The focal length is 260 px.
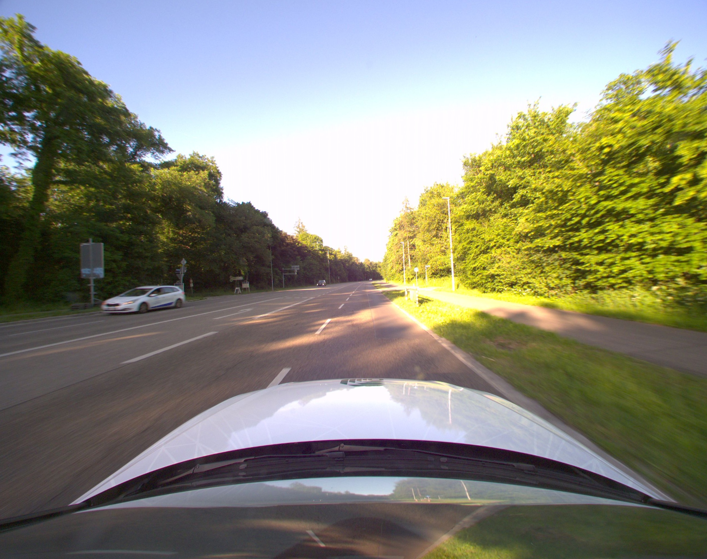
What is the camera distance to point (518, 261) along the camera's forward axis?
15367 mm

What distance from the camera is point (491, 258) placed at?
18.0 m

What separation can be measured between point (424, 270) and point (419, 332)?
38.5m

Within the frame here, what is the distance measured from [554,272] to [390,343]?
10.7 meters

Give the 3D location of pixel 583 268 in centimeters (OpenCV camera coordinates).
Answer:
(855, -36, 1003)

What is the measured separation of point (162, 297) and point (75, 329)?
20.6 feet

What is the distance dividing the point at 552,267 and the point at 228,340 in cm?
1391

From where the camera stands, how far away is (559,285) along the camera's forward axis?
39.3 feet

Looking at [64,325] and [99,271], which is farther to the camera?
[99,271]

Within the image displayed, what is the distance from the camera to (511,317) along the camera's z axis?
978 cm

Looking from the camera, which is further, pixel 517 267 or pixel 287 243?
pixel 287 243

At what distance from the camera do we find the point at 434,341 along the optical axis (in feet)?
22.2

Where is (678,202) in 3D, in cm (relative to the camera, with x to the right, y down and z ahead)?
(891, -207, 736)

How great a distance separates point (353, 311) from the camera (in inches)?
526

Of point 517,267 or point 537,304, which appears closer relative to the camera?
point 537,304

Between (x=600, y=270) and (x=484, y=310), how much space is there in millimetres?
4216

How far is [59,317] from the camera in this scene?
12.9 m

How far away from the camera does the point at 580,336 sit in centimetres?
656

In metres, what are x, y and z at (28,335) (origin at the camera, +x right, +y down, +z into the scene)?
(-10.78, 1.85, 8.64)

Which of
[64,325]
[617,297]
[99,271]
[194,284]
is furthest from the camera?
[194,284]

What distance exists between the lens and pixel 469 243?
70.8 feet

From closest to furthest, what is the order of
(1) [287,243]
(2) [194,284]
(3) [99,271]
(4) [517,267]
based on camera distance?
(4) [517,267]
(3) [99,271]
(2) [194,284]
(1) [287,243]

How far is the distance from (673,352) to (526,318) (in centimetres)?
427
